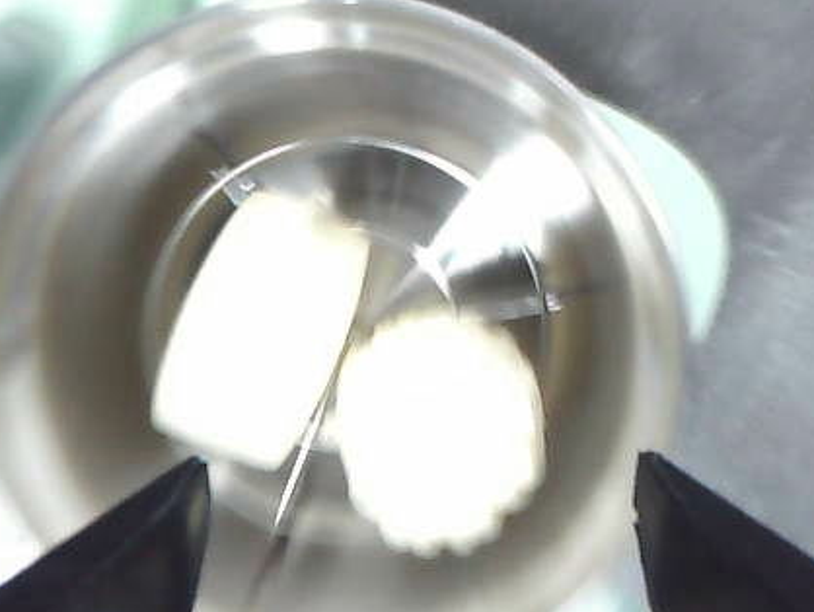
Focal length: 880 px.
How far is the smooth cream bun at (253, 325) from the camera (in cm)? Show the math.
Real span: about 3.8 cm
Opposite edges: (183, 297), (335, 358)
Span in pixels = sqrt((335 - 183)^2 + (358 - 297)^2) = 164 px
Depth = focal length * real span / span in pixels = 880 * 3.8 / 164 = 20.4 cm
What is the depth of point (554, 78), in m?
0.179
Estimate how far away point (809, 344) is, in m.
0.314
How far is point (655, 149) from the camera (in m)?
0.259
